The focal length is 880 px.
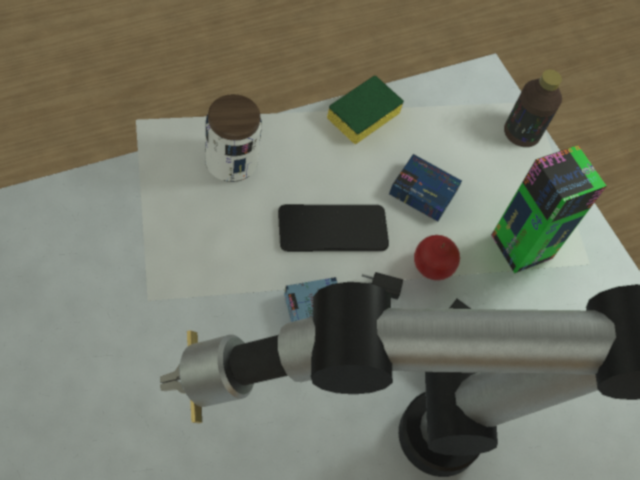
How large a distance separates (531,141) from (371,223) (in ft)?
1.019

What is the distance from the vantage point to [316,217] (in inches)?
50.84

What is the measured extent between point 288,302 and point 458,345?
0.388 meters

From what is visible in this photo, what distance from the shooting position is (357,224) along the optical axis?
4.247ft

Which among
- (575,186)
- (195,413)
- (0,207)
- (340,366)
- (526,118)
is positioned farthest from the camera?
(526,118)

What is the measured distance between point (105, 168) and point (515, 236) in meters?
0.605

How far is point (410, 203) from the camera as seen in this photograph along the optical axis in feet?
4.347

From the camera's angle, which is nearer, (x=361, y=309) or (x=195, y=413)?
(x=361, y=309)

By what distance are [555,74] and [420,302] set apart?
40.2 cm

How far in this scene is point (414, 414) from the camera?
3.715 feet

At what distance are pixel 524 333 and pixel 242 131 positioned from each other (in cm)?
52.8

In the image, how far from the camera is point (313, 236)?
4.183ft

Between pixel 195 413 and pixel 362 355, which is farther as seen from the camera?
pixel 195 413

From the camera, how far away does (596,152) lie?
2458 millimetres

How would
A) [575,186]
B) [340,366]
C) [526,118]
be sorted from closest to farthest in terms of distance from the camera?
[340,366] → [575,186] → [526,118]

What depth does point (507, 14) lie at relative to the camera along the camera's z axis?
2.681m

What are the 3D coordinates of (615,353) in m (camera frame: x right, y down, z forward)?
(0.284, 0.109, 0.846)

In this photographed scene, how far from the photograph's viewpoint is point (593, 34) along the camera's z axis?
8.809 ft

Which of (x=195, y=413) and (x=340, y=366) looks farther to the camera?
(x=195, y=413)

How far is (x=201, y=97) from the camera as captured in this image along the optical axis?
2.379 m

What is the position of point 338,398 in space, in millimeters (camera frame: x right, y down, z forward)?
(25, 210, 1167)

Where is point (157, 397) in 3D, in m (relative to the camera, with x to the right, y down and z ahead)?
(-0.210, 0.203, 1.137)

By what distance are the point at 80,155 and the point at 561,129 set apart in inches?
51.85
